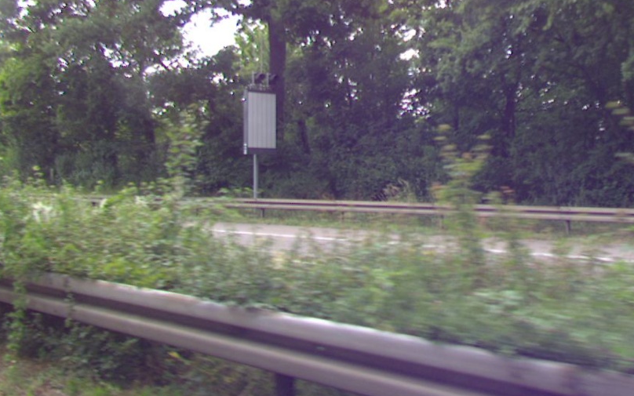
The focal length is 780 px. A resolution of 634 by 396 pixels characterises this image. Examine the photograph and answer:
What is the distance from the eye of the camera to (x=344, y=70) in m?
27.0

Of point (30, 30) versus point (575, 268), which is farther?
point (30, 30)

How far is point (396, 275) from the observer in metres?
12.5

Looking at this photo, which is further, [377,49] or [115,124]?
[115,124]

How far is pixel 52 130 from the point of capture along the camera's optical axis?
4964 centimetres

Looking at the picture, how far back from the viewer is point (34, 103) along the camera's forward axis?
4136cm

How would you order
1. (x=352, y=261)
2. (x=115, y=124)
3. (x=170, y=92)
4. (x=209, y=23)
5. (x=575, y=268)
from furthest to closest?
(x=115, y=124)
(x=170, y=92)
(x=209, y=23)
(x=352, y=261)
(x=575, y=268)

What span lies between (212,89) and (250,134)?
4204 millimetres

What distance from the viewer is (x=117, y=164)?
142 feet

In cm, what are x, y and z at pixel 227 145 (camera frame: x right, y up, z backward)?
(-368, 221, -3412)

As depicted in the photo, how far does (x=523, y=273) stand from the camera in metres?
12.1

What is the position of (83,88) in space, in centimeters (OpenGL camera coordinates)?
(-1175, 549, -4175)

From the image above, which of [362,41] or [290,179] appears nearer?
[362,41]

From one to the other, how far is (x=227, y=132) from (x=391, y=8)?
12.4 metres

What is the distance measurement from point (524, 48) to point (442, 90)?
14.2 feet

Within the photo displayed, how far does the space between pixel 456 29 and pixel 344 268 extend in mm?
9802

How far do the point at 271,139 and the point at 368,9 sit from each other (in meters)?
6.83

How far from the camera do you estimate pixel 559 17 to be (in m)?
19.0

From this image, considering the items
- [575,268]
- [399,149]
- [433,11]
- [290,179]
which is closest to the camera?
[575,268]

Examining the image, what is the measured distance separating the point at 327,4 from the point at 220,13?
12.8ft

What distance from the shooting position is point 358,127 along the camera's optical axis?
29499 mm

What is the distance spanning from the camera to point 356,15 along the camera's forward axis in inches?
1130

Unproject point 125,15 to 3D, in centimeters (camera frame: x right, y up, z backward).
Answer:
(-717, 676, -3068)
